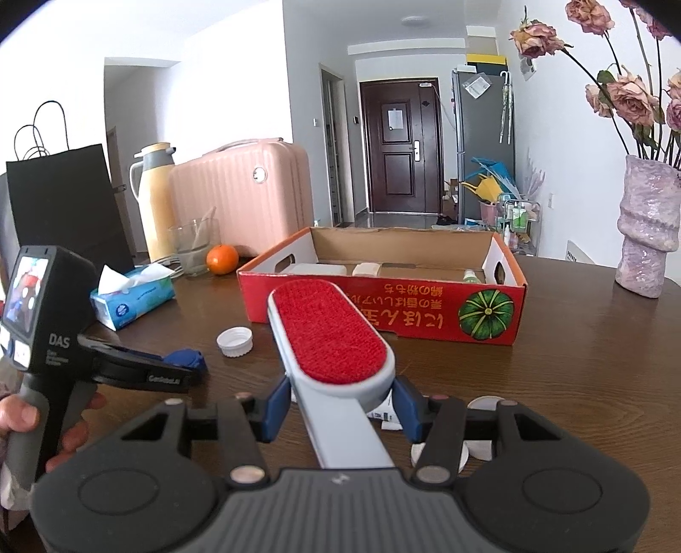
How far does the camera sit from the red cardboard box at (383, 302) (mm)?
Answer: about 338 mm
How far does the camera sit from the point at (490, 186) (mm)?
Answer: about 2321 mm
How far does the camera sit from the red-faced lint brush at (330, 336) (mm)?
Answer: about 154 mm
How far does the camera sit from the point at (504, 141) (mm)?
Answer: about 2412 mm
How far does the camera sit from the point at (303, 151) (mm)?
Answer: about 621 mm
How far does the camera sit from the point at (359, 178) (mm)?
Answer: about 4461 mm
